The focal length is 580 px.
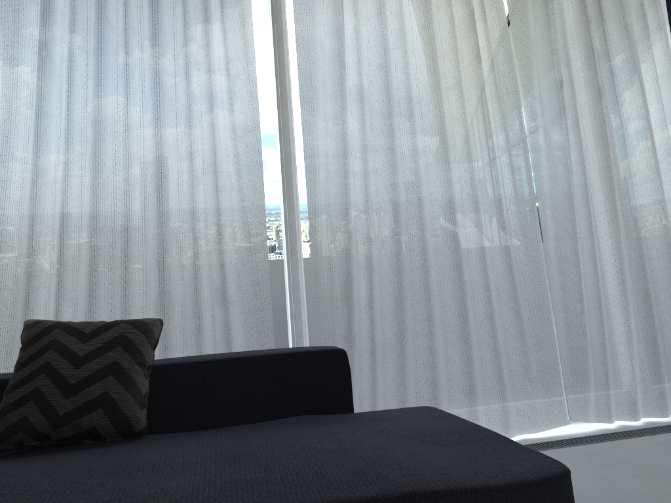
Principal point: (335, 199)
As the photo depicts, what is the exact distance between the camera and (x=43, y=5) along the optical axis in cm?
251

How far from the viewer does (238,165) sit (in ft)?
8.47

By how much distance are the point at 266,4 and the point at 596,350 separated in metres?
2.30

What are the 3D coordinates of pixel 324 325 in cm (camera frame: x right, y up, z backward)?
(-5, -54, -249)

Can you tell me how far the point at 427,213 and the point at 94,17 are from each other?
175 centimetres

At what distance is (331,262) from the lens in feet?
8.41

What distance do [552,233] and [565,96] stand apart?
720 mm

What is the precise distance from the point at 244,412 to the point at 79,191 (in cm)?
128

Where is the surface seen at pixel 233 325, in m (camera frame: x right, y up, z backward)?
(-0.43, -0.53, -2.43)

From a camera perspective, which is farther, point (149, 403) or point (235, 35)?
point (235, 35)

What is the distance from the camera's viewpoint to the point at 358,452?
4.07ft

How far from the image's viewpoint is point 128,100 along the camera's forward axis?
2547mm

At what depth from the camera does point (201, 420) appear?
1755mm

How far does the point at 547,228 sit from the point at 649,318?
0.65 meters

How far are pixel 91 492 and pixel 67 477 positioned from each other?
12 centimetres

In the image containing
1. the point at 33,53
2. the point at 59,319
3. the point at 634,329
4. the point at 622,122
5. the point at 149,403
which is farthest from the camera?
the point at 622,122

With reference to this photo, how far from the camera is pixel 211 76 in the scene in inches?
103

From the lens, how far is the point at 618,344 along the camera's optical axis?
2732 mm

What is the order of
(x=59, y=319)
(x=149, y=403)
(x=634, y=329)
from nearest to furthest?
(x=149, y=403) < (x=59, y=319) < (x=634, y=329)

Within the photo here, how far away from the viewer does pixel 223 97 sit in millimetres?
2669

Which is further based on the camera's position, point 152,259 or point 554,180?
point 554,180

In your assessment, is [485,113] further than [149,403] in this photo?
Yes

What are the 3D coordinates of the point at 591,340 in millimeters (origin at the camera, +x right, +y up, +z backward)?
(1204, -661, -2724)
